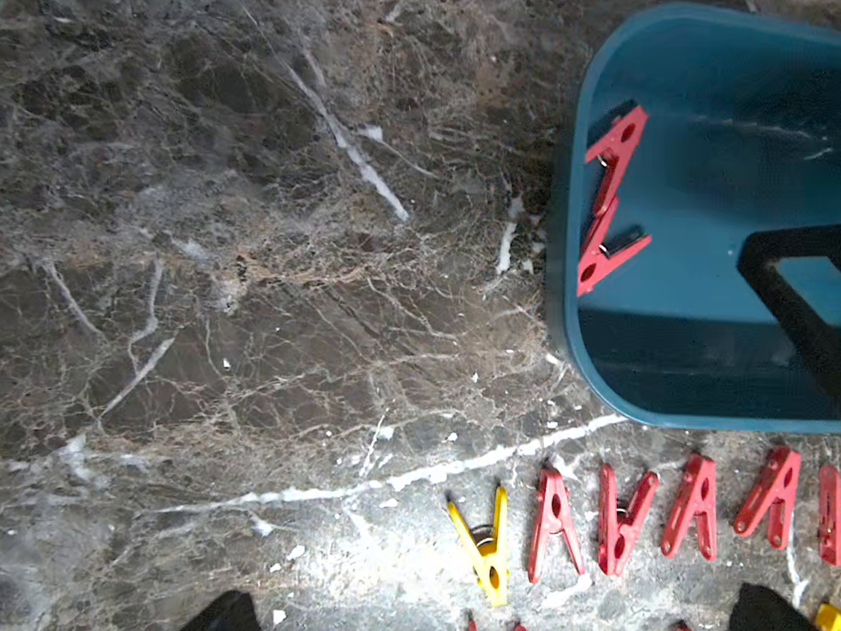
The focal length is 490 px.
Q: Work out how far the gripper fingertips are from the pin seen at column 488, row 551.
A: Around 16.7 centimeters
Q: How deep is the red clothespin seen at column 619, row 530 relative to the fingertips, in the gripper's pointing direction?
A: Around 12.8 centimeters
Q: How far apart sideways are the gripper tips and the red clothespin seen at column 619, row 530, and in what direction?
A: Right 7.1 centimeters
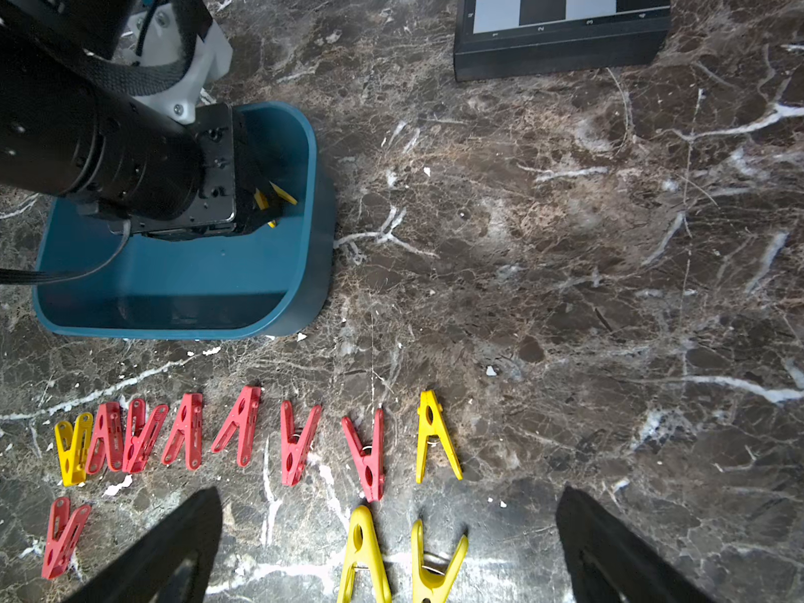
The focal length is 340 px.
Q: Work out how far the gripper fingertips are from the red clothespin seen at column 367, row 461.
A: Around 14.6 centimeters
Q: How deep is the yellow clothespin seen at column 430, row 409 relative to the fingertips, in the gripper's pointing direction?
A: Around 12.1 centimeters
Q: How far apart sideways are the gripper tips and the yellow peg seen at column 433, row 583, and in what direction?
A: Right 2.8 centimeters
